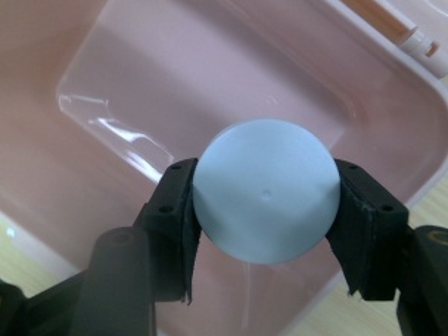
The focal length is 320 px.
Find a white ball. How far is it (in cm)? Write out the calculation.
Location: (266, 176)
Endpoints: (193, 191), (339, 191)
Size in the image = 339 - 193 = 146 px
Actual size ≈ 4.0 cm
Distance = focal length * actual size / size in the image = 320 * 4.0 / 146 = 8.8 cm
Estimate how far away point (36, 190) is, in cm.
17.2
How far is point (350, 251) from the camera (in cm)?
8.2
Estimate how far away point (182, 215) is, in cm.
7.7
